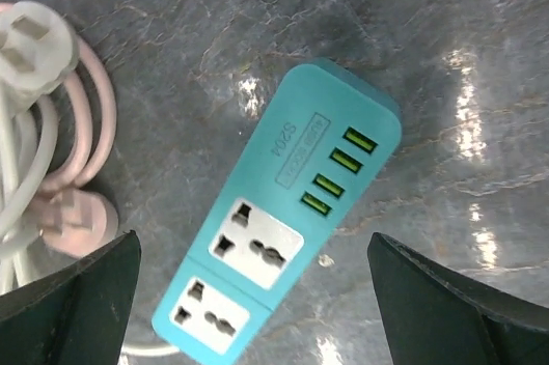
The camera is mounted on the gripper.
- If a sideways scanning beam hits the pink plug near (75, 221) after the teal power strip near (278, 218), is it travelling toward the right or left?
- Left
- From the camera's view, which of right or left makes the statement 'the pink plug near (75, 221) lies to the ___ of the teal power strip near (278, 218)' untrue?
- Right
